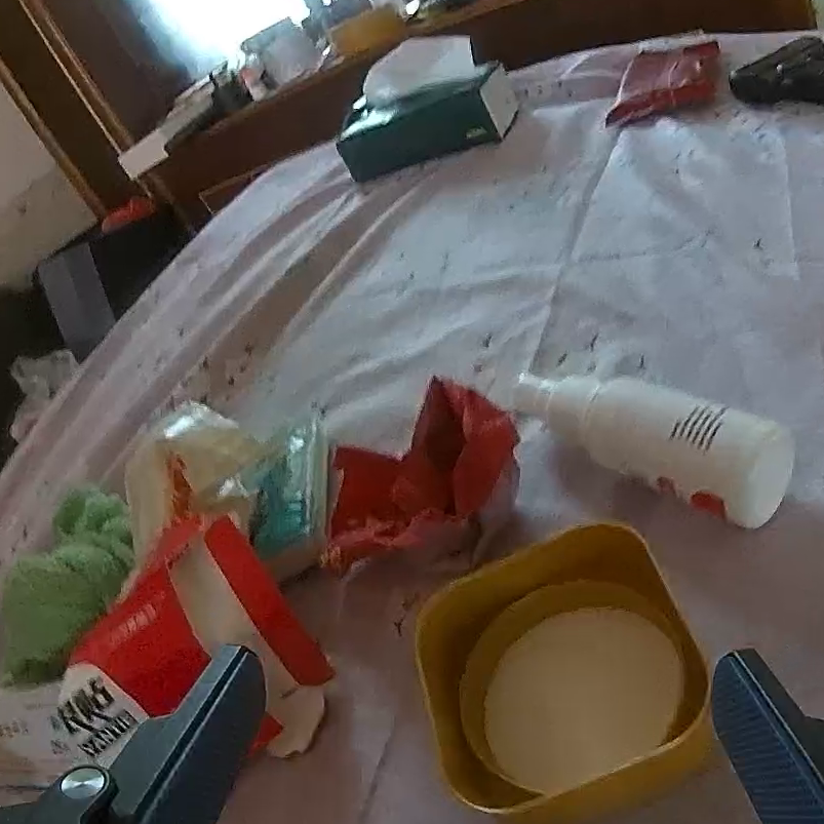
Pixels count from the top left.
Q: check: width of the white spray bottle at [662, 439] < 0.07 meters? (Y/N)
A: Y
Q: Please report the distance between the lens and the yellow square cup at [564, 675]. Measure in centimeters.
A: It's roughly 15.4 centimeters from the lens.
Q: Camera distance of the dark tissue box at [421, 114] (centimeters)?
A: Close to 45.0 centimeters.
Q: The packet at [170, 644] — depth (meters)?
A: Roughly 0.162 meters from the viewpoint.
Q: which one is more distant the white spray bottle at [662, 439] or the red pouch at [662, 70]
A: The more distant is the red pouch.
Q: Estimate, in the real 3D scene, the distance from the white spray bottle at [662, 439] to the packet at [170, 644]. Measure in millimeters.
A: Roughly 151 millimeters.
